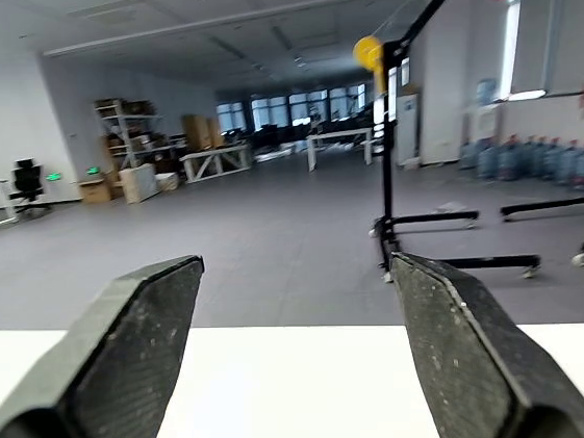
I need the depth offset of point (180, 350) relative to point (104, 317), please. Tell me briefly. Roughly 2.3 cm farther from the camera.
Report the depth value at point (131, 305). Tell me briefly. Approximately 6.4 cm.
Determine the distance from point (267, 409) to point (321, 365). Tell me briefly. Around 8.1 cm.
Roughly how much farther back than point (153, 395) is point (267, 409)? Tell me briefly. It's 24.3 cm farther away.
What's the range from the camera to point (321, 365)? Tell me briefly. Point (321, 365) sits about 35.9 cm away.
